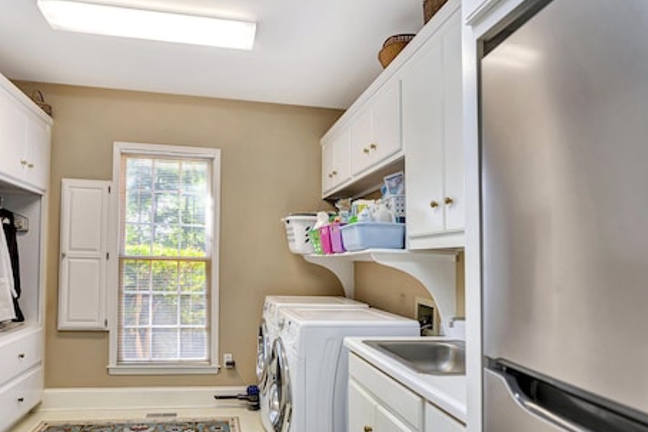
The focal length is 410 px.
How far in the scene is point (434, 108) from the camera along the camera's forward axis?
6.23ft

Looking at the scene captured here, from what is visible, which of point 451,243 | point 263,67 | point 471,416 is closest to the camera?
point 471,416

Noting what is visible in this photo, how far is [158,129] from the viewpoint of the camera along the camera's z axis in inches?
137

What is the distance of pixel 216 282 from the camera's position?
343 centimetres

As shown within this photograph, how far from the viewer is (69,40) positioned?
102 inches

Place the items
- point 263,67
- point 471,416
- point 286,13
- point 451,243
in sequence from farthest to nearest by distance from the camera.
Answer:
point 263,67
point 286,13
point 451,243
point 471,416

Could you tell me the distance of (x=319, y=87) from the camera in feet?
11.3

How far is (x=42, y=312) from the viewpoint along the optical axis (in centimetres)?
295

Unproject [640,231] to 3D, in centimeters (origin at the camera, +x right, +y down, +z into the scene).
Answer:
(39, 2, 56)

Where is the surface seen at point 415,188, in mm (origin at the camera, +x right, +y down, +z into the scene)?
(424, -125, 2038)

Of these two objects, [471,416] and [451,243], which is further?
[451,243]

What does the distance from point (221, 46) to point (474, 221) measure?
2.27m

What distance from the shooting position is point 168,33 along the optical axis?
249 centimetres

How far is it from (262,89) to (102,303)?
7.27ft

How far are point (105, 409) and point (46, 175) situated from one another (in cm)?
197

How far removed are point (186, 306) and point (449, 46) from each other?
9.02 ft

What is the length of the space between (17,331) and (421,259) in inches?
110

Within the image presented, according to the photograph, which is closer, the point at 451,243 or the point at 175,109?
the point at 451,243

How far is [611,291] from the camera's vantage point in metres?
0.59

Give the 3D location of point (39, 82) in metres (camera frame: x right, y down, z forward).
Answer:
(-2.33, -1.09, 3.19)

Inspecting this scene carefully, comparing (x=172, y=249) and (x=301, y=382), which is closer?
(x=301, y=382)

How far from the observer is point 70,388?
303 cm

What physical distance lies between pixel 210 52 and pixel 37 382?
9.18ft
